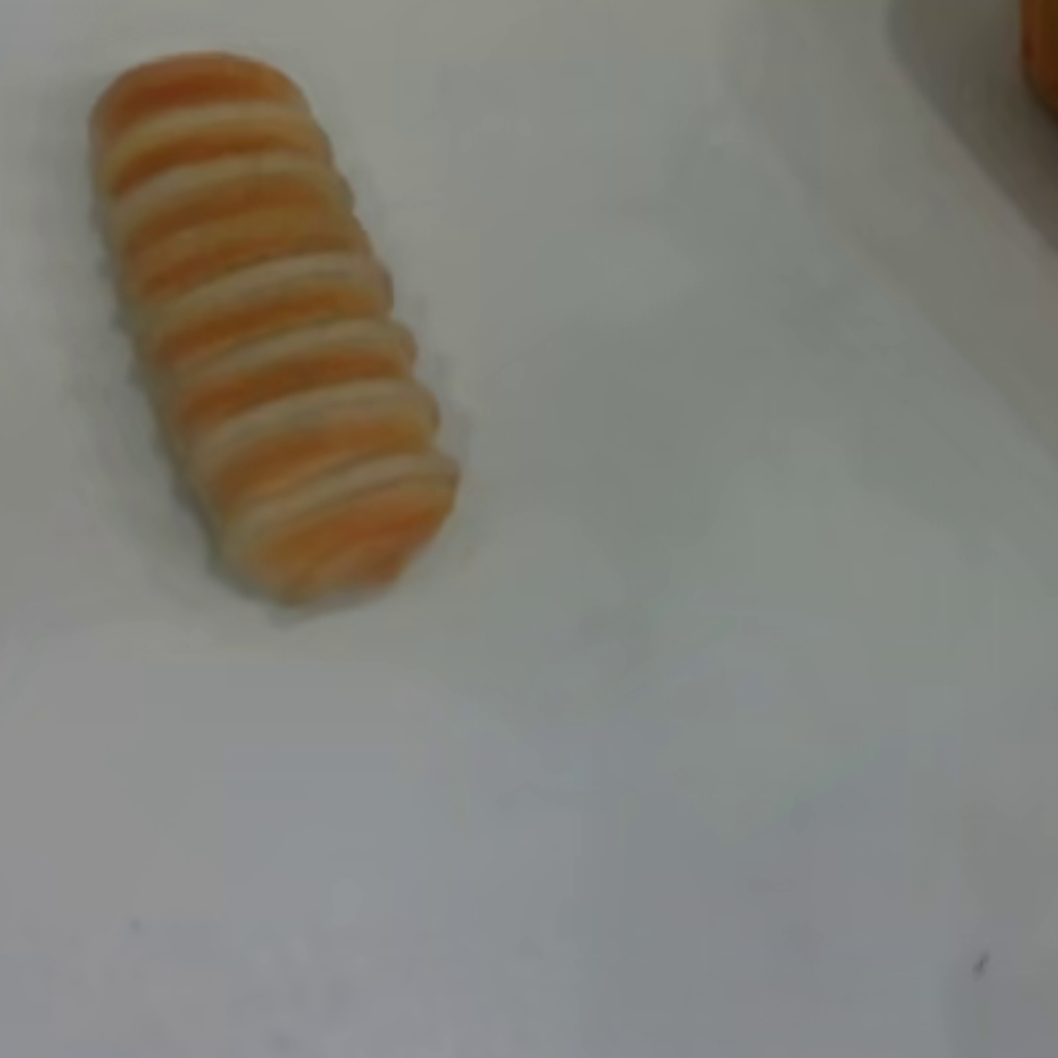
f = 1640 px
In real life, the bread is about 14.7 centimeters long.
The estimated width of the bread is 6.5 centimeters.
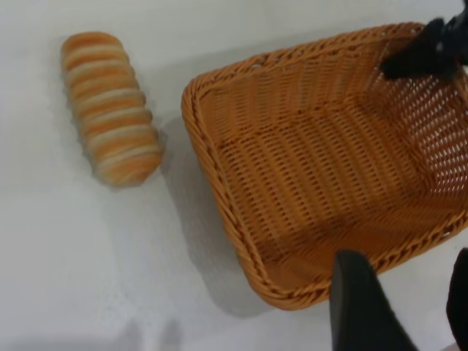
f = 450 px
In real life, the long bread is about 14.4 centimeters long.
The estimated width of the long bread is 6.5 centimeters.
